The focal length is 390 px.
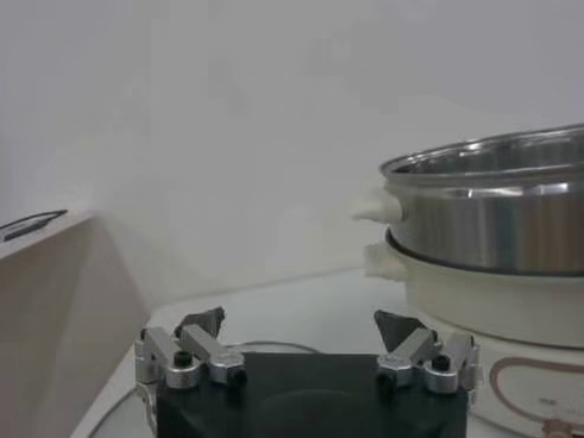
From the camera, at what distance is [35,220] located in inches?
23.18

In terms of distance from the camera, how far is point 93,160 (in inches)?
28.04

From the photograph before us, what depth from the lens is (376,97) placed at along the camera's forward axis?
27.52 inches

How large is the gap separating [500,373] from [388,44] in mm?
569

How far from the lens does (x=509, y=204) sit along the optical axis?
0.269 meters

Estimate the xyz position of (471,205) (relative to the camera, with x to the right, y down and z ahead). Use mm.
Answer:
(131, -10, 286)

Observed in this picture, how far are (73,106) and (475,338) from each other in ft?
2.384

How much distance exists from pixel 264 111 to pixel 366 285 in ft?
1.166

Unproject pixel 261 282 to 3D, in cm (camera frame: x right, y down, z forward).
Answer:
(-6.0, 12.3, 75.5)

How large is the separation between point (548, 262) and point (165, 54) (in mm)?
657

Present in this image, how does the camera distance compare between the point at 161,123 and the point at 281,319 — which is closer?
the point at 281,319

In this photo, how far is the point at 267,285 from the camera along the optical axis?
2.476 feet

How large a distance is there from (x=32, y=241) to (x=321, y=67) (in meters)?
0.528

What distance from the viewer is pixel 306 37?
67.9 centimetres

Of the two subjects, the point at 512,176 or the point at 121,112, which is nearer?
the point at 512,176

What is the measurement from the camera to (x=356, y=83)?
694 millimetres

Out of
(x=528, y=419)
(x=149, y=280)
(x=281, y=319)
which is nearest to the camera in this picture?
(x=528, y=419)

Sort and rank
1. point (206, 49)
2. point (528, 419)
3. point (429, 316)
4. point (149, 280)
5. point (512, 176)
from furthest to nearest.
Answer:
point (149, 280) > point (206, 49) > point (429, 316) > point (528, 419) > point (512, 176)

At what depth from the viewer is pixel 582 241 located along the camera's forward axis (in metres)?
0.255

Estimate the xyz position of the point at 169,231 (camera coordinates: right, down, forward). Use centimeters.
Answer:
(-23.2, 2.4, 73.8)

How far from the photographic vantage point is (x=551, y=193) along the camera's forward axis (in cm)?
25.7

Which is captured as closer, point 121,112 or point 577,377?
point 577,377

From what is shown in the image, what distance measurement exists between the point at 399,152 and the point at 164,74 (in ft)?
1.452
